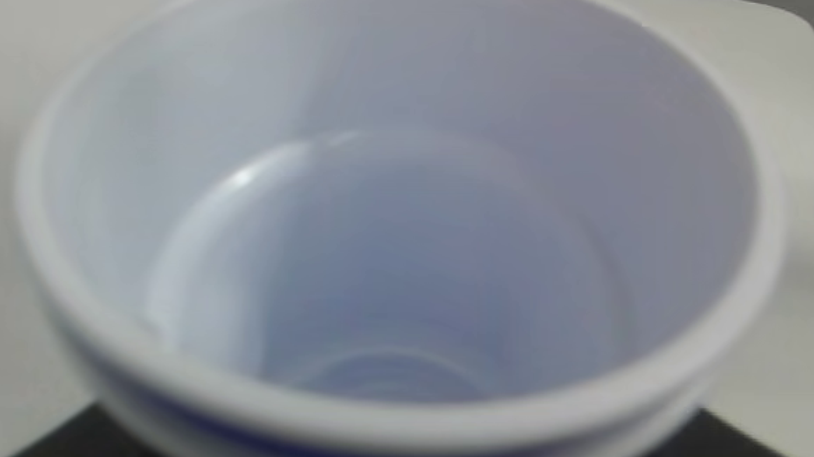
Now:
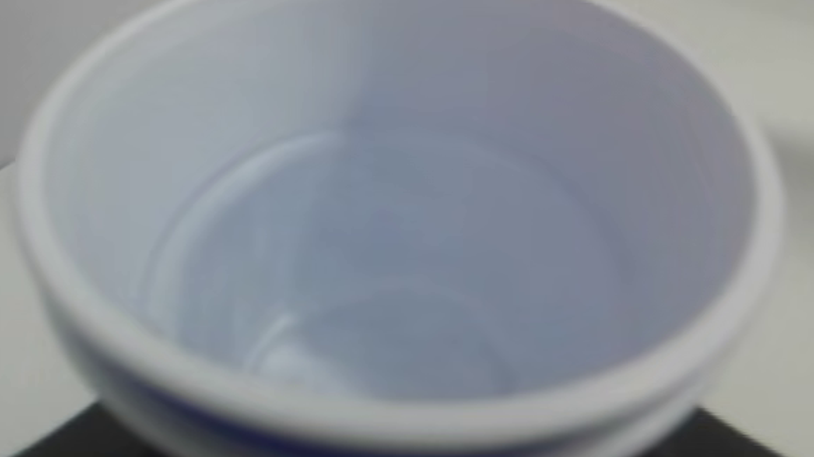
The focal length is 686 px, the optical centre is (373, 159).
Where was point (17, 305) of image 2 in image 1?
out of view
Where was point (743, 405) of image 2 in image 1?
out of view
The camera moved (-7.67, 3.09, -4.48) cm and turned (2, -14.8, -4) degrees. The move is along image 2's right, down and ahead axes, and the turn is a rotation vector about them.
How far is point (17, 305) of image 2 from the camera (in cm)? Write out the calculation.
Match in image 1: out of view, so can't triangulate
Depth ≈ 26.0 cm
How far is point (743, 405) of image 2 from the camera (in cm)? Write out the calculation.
Match in image 1: out of view, so can't triangulate
Depth ≈ 22.6 cm
